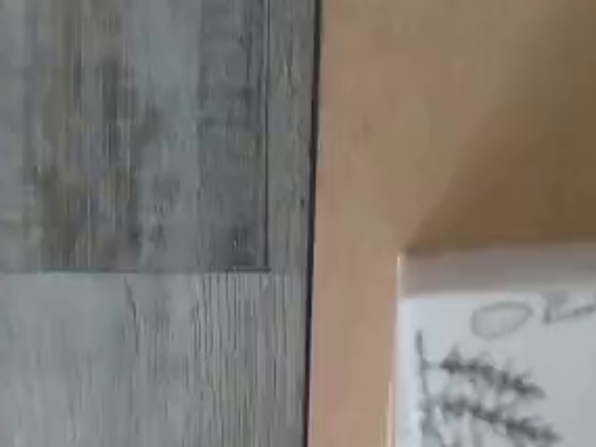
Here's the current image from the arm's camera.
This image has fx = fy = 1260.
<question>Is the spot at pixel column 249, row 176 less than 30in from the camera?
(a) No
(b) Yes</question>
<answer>b</answer>
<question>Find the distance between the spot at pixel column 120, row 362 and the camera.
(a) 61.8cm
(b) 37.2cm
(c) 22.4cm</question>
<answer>b</answer>
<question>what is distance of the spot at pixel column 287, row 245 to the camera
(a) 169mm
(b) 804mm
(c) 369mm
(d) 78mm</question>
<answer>c</answer>
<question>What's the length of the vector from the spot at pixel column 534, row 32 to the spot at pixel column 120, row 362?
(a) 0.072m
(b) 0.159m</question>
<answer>b</answer>
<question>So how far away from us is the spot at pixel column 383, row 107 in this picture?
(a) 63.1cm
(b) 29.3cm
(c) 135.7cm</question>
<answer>b</answer>
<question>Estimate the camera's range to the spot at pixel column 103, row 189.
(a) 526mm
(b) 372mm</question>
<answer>b</answer>
